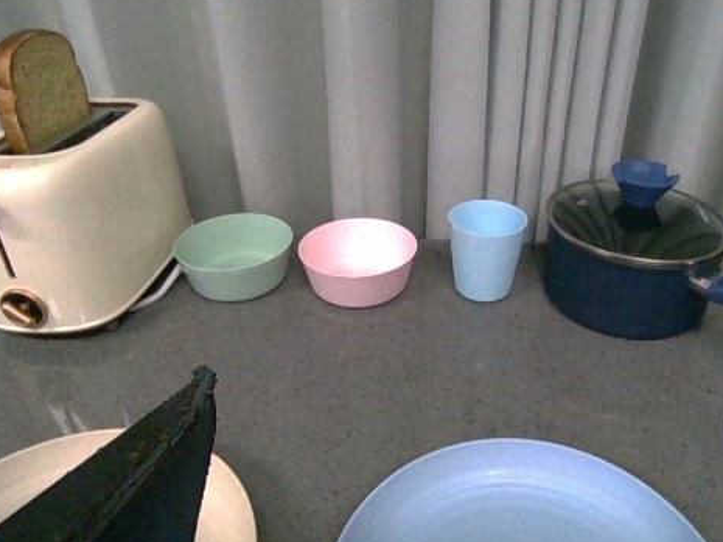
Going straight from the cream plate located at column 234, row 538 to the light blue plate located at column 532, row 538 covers 7 inches.
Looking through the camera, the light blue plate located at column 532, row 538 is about 15 inches away.
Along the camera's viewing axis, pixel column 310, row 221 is 29 inches out.
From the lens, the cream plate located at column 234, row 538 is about 14 inches away.
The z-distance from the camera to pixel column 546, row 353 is 21 inches.
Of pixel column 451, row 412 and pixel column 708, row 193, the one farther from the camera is pixel column 708, row 193.
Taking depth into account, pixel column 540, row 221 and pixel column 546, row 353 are 8 inches apart.
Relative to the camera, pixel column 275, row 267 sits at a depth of 24 inches.
